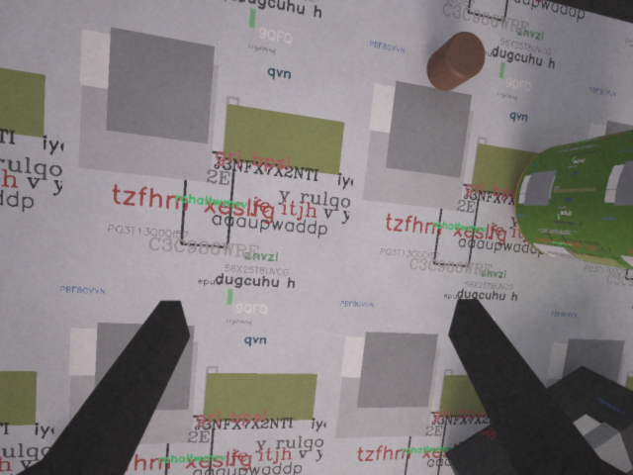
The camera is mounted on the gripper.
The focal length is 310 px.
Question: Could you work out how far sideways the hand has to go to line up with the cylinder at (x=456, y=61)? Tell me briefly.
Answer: For the cylinder at (x=456, y=61): 74mm right.

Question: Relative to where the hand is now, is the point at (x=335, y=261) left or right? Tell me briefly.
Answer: From what I can see, right.

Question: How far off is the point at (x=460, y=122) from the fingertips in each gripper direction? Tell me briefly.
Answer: It's 88mm right, 38mm up and 132mm forward.

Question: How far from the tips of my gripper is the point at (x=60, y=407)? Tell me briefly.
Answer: Estimated at 174mm.

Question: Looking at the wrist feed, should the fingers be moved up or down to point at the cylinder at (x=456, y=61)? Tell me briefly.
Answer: Up from the camera's view.

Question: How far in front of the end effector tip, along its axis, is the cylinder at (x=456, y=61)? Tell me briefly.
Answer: About 119mm.

